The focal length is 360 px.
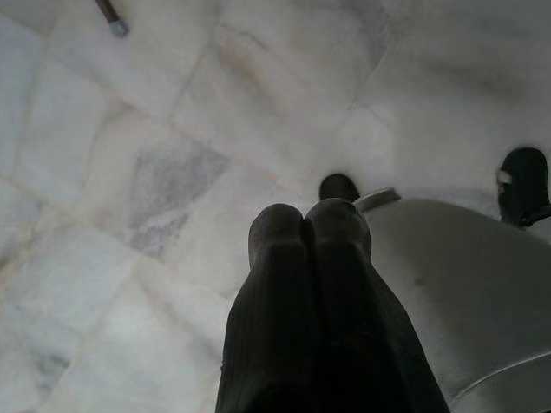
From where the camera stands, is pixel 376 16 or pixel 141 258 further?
pixel 141 258

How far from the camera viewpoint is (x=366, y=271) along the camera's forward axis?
0.067 meters

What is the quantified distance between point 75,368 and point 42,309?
13.8 centimetres

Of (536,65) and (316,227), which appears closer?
(316,227)

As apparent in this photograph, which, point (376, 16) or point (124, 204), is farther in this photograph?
point (124, 204)

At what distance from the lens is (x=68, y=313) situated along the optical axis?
704mm

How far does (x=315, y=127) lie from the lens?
1.937 ft

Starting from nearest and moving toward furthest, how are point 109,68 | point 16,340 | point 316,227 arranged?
point 316,227
point 109,68
point 16,340

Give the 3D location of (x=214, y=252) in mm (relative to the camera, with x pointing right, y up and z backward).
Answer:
(-110, -83, -644)

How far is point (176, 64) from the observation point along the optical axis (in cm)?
60.3

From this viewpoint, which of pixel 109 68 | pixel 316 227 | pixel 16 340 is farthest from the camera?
pixel 16 340

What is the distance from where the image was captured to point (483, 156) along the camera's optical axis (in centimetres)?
56.2

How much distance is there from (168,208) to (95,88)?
24.9 centimetres

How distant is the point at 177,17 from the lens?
0.591 metres

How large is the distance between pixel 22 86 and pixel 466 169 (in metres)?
0.791

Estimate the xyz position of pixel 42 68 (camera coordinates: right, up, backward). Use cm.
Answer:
(-41.8, 24.8, -63.6)

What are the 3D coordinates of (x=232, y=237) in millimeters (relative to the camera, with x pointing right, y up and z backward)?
(-76, -55, -636)

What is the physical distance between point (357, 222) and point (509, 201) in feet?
1.947

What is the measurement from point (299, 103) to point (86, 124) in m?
0.386

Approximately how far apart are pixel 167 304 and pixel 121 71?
0.430 m

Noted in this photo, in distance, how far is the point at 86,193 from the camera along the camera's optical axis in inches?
25.99

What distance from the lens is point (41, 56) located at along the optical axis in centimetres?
63.3

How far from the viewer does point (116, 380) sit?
714 millimetres
